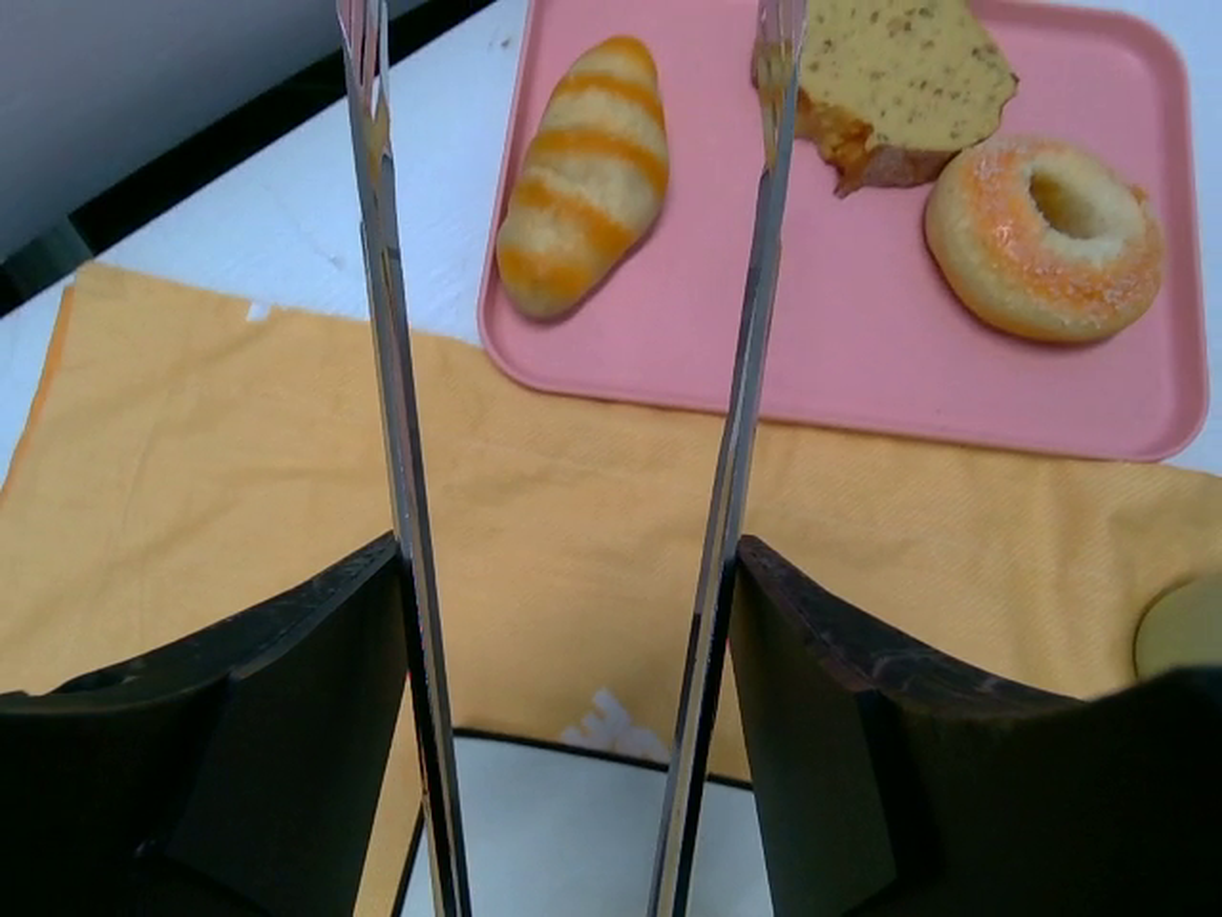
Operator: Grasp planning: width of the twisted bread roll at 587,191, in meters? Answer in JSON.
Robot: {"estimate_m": 0.060}
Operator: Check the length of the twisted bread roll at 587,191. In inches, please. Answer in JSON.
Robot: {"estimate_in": 5.0}
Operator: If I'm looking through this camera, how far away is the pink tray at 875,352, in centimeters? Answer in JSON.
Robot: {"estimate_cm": 32.0}
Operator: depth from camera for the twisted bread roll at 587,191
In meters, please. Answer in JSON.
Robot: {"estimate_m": 0.296}
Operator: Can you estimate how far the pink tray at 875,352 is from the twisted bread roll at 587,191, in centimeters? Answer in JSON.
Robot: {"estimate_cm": 13.9}
